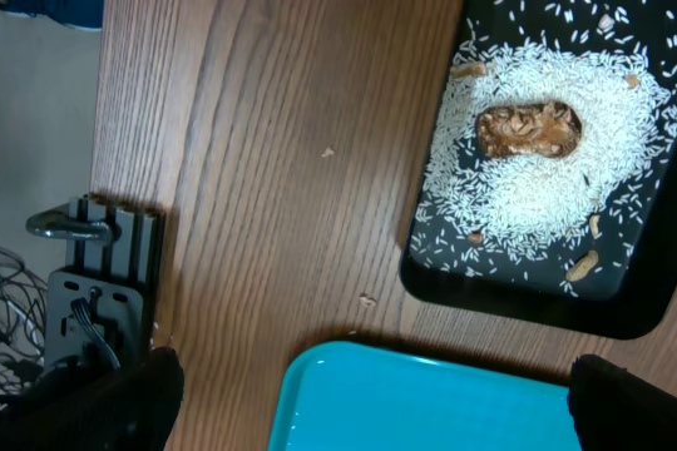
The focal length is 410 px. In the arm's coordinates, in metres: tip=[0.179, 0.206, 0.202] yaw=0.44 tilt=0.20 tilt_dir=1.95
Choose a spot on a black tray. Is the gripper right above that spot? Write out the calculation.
Black tray: pixel (617, 313)
Where the gripper would land: (373, 199)
Offset right in the image ≈ 0.185 m
Offset up in the image ≈ -0.083 m
Image right, in the arm's axes = (cos(yaw), sin(yaw)) = (cos(0.44), sin(0.44)) = (0.905, 0.426)
Image up, in the arm's axes = (-sin(yaw), cos(yaw)) = (-0.426, 0.905)
Move = offset right × image right + offset up × image up = 0.185 × (0.905, 0.426) + (-0.083) × (-0.426, 0.905) = (0.203, 0.004) m
New position = tip + move = (0.179, 0.206) + (0.203, 0.004) = (0.382, 0.210) m
Length of the move = √(0.203² + 0.004²) = 0.203 m
Lined up (within 0.02 m)? 0.203 ≥ 0.02, so no
